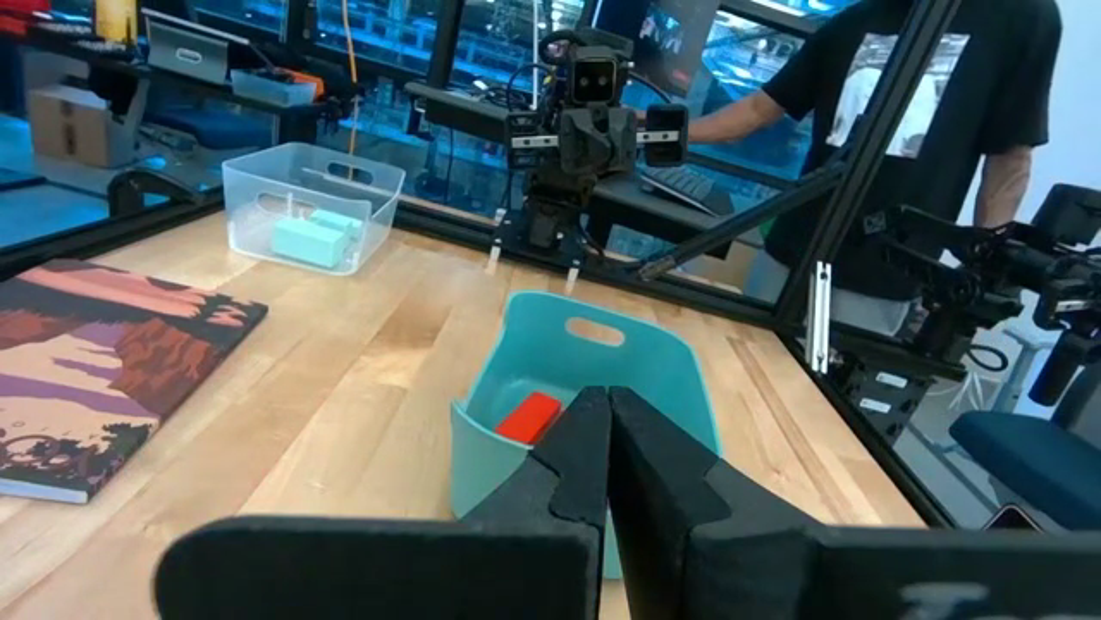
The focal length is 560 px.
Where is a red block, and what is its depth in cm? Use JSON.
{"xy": [534, 415], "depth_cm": 40.2}
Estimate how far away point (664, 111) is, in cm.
60.1
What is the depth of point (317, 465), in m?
0.33
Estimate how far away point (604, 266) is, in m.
0.80
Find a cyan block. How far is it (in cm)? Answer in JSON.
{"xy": [307, 241], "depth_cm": 55.4}
